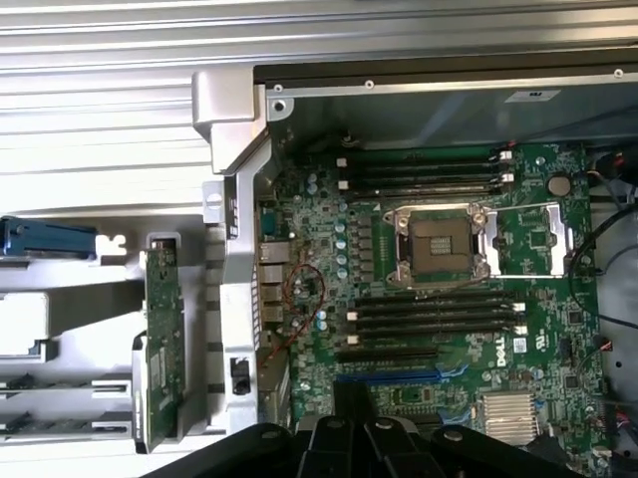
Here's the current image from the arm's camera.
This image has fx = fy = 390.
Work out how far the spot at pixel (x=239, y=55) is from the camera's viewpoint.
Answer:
approximately 39.0cm
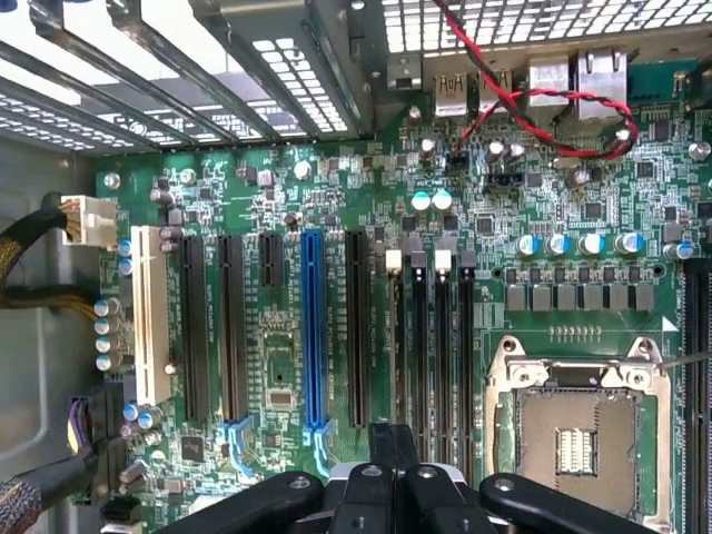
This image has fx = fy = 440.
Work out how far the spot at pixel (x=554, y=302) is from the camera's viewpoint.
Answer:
approximately 19.1cm
